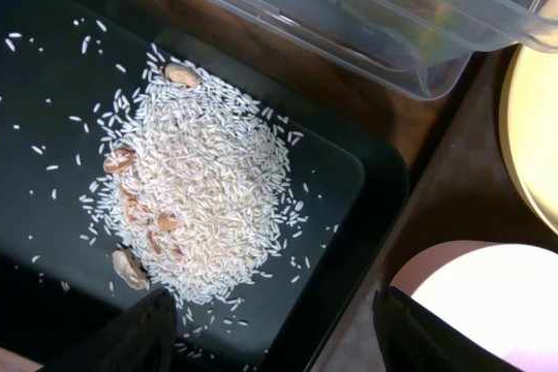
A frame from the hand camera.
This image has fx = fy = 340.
Which is closer to the gripper's jaws: the yellow plate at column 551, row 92, or the container at column 404, row 41? Format: JSON
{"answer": "container"}
Which way should the end effector shift to line up with the black tray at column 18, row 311, left or right? Format: JSON
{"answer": "left"}
on the wrist cam picture how far up or down is the black tray from where the fingers aim
In meters, please. Format: JSON Count up as positive.
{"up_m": -0.078}
Distance the end effector must still advance to draw even with the black tray (meters)? Format: JSON
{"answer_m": 0.070}
